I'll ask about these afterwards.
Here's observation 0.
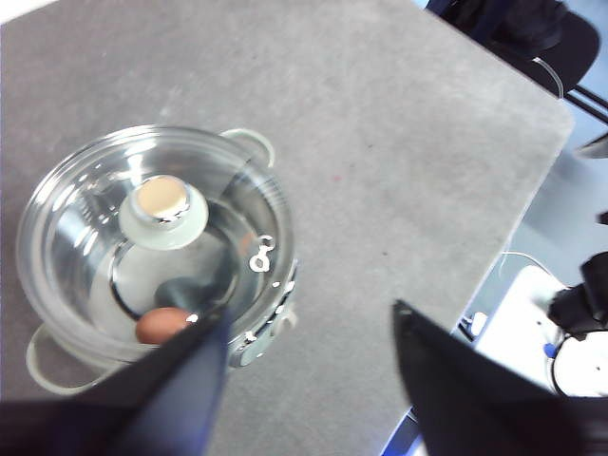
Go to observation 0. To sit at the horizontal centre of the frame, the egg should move right.
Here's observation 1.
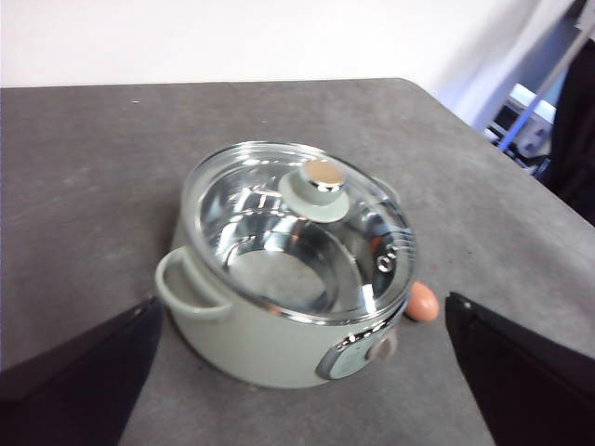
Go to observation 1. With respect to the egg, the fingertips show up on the left side of the frame.
